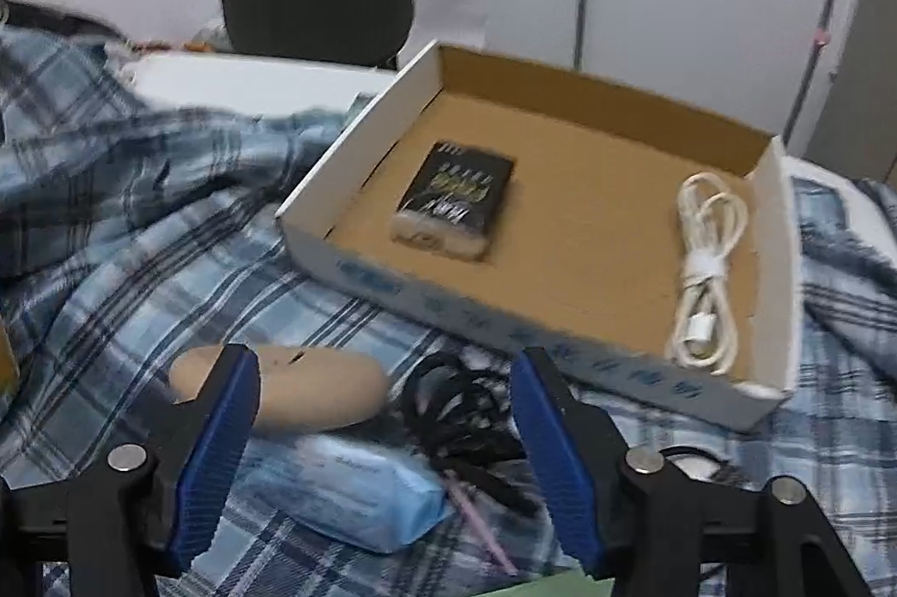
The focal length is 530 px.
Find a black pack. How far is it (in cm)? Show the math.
Position in the image: (455, 192)
Endpoints: (408, 186), (500, 214)
Apparent span = sqrt((500 - 408)^2 + (214 - 186)^2) = 96 px
Physical span ≈ 4.9 cm
Distance from the camera = focal length * physical span / apparent span = 530 * 4.9 / 96 = 27.1 cm
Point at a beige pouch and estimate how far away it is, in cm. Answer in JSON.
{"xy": [312, 385], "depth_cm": 15.8}
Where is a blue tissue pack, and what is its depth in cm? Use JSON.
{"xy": [346, 488], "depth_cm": 15.5}
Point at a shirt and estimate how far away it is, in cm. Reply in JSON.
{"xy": [123, 231], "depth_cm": 27.0}
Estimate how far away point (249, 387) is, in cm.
10.9
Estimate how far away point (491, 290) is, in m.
0.249
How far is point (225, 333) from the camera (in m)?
0.240
